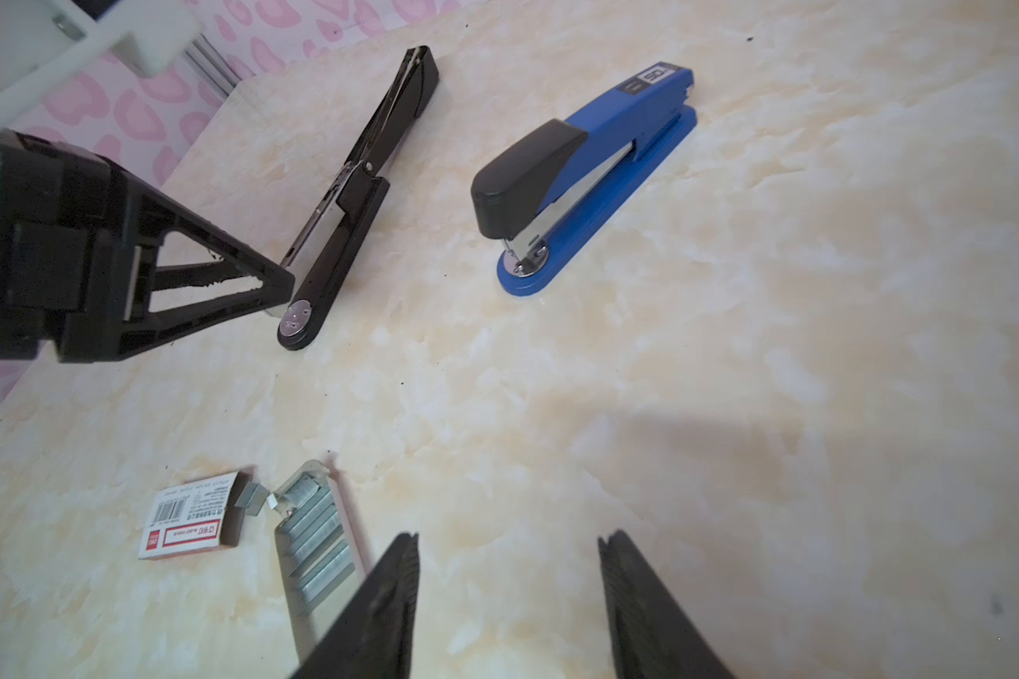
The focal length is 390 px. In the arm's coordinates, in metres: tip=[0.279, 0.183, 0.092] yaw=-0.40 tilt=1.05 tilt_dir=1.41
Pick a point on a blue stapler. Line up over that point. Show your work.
Blue stapler: pixel (554, 186)
Where the gripper would land: (581, 563)
Gap right in the image ~ 0.014 m, after correcting for the viewing angle (in raw pixels, the point is left of the landing spot)
Gap up in the image ~ 0.155 m
Image right, in the arm's axes = (cos(yaw), sin(yaw)) = (cos(-0.40), sin(-0.40)) = (0.921, -0.389)
Image up, in the arm's axes = (-sin(yaw), cos(yaw)) = (0.389, 0.921)
Move = gap right * image right + gap up * image up = 0.014 * (0.921, -0.389) + 0.155 * (0.389, 0.921) = (0.073, 0.137) m
Target = tip + move = (0.279, 0.183) + (0.073, 0.137) = (0.352, 0.320) m
Length of the move = sqrt(0.073**2 + 0.137**2) = 0.155 m
Lined up to begin with (within 0.02 m)? 0.155 >= 0.02, so no
